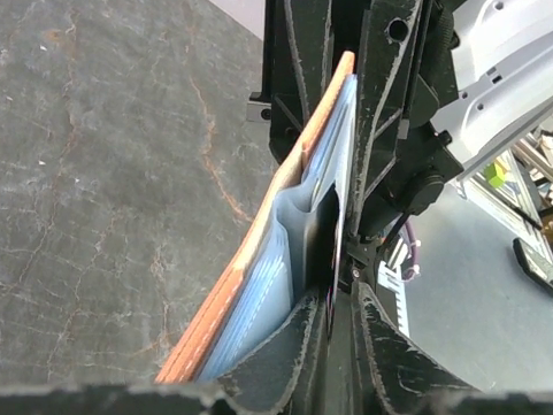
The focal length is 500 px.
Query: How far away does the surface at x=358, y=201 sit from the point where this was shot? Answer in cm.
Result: 17.3 centimeters.
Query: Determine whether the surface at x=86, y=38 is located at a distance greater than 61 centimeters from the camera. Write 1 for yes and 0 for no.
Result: 0
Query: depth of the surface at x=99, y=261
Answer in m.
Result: 0.340 meters.
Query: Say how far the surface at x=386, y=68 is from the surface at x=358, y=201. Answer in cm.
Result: 5.4 centimeters.
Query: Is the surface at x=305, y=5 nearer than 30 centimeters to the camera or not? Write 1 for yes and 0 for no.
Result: 1
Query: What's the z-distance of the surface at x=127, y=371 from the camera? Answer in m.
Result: 0.305 meters.
